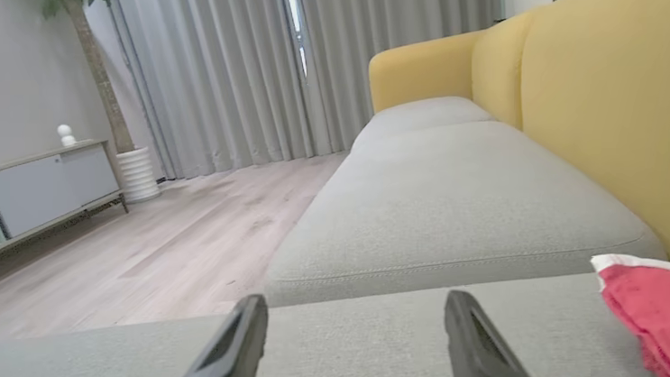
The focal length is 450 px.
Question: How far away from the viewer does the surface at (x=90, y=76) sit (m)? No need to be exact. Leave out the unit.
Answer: 3.39

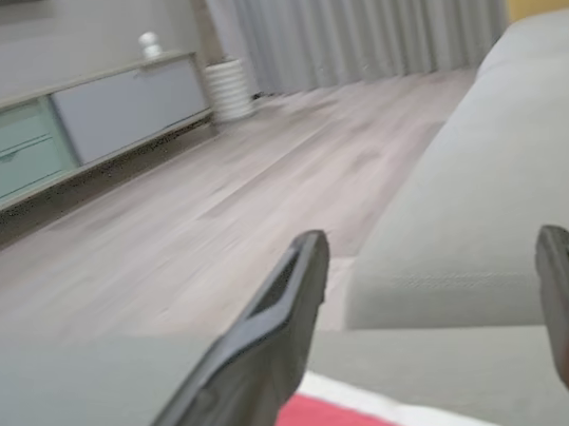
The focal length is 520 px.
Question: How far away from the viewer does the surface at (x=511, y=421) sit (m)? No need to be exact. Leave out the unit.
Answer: 0.27

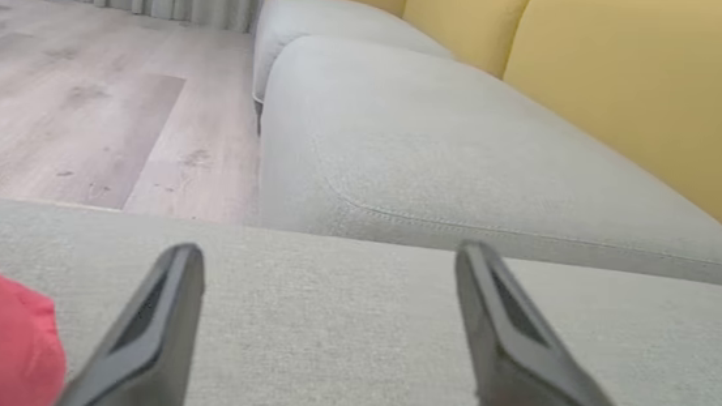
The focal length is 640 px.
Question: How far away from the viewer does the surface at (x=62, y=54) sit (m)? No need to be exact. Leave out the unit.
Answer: 2.22

